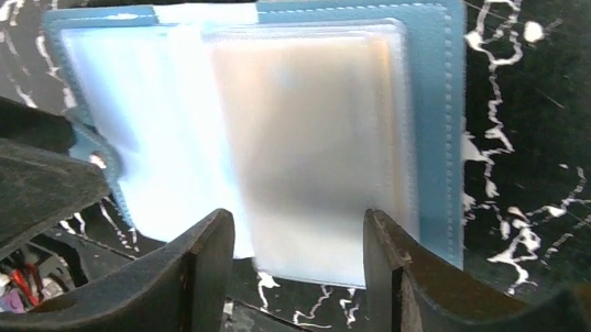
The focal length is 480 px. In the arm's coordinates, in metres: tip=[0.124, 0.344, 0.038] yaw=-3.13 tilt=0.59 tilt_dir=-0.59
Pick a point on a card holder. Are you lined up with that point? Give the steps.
Card holder: at (269, 109)
Where the gripper would land: (316, 196)
Error right in the picture: about -0.017 m
Error up in the picture: about 0.028 m
Picture right, in the arm's axes = (cos(yaw), sin(yaw)) = (cos(-3.13), sin(-3.13)) = (-1.000, -0.012)
Picture up, in the arm's axes = (-sin(yaw), cos(yaw)) = (0.012, -1.000)
Move = error right * picture right + error up * picture up = -0.017 * (-1.000, -0.012) + 0.028 * (0.012, -1.000) = (0.017, -0.028) m
Goal = tip + move = (0.124, 0.344) + (0.017, -0.028) = (0.141, 0.316) m
Length of the move = sqrt(0.017^2 + (-0.028)^2) = 0.033 m
Lined up (within 0.02 m)? 0.033 >= 0.02, so no
